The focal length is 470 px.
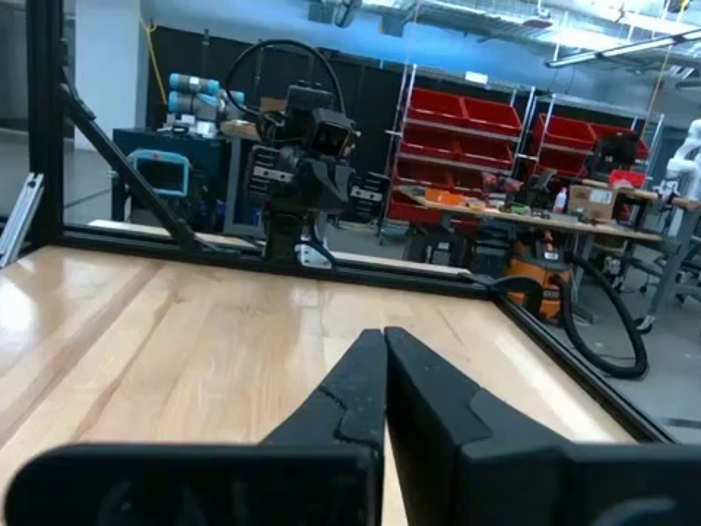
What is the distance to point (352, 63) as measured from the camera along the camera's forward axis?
4.386 m

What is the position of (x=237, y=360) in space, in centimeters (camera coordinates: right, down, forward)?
(-11.7, 10.0, 47.8)

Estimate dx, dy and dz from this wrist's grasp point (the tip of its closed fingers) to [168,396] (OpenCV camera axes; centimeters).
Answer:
(-16.3, 9.6, 28.9)

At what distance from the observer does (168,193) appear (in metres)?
2.490

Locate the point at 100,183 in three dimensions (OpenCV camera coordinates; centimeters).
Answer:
(-226.4, -71.6, 414.9)

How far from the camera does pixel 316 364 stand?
49.7 centimetres

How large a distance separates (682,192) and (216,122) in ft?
9.918

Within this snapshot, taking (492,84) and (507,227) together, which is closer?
(507,227)

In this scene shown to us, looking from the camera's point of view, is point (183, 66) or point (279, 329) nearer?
point (279, 329)

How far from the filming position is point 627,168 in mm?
4039

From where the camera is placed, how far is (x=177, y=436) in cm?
35.3

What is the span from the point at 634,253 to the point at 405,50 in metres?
3.042

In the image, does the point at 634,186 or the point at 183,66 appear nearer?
the point at 634,186

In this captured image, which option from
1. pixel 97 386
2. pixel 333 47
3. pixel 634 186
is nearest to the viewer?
pixel 97 386

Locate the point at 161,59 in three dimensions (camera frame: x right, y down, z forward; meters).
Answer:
(-1.771, -1.901, 4.324)

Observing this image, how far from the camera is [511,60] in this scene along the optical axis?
16.883 ft

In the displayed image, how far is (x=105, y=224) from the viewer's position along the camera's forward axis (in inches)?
31.35

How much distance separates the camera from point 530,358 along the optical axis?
60.7cm

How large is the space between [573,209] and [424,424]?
12.486 feet

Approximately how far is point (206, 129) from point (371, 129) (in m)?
2.235

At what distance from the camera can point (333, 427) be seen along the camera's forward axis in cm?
6.1

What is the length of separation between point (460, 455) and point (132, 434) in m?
0.354

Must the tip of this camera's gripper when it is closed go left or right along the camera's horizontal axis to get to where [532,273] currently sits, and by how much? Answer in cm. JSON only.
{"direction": "right", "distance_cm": 117.1}

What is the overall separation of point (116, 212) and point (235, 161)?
772 millimetres

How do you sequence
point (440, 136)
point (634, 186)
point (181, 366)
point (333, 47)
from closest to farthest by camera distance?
1. point (181, 366)
2. point (634, 186)
3. point (440, 136)
4. point (333, 47)

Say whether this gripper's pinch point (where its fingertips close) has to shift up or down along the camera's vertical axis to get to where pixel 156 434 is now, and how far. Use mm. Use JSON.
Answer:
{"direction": "down", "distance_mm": 111}

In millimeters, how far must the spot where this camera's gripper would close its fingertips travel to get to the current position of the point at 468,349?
518
